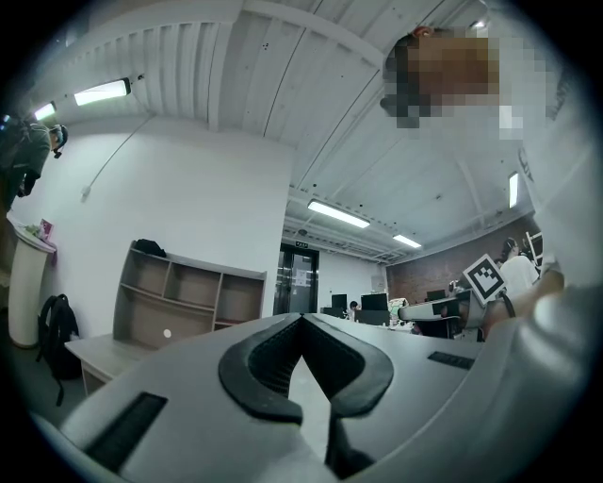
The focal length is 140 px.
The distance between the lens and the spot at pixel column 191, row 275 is 74.6 cm.
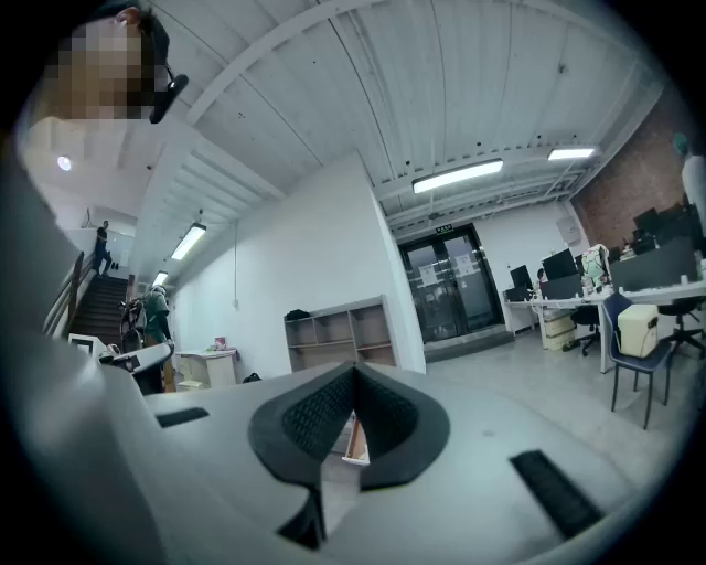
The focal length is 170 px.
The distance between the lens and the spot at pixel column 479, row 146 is 148.7 cm.
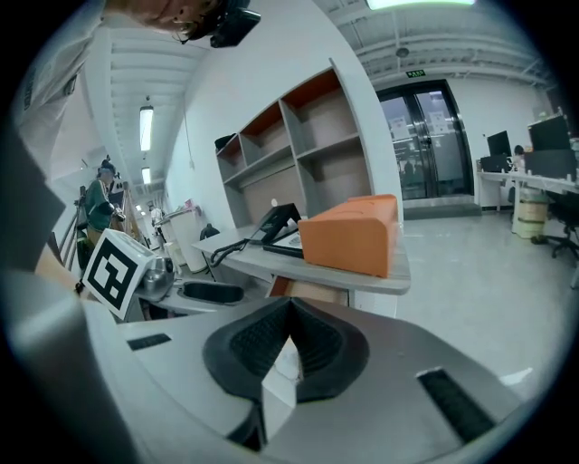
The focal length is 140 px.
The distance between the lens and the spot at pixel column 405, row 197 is 226.6 cm.
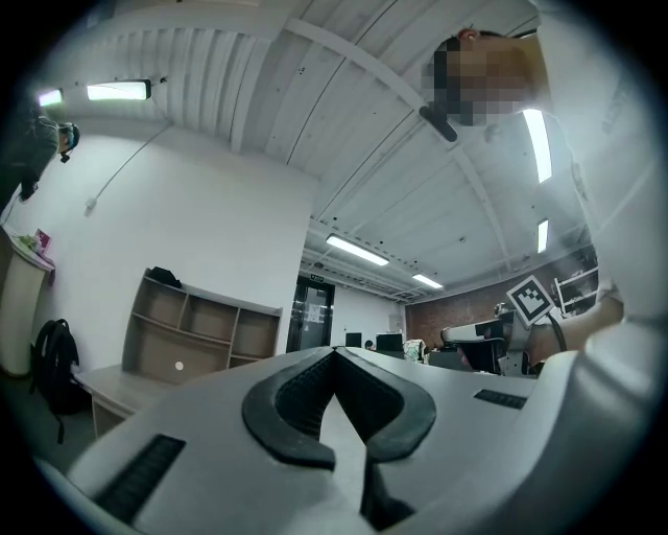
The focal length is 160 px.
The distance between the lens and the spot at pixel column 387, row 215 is 217.8 cm.
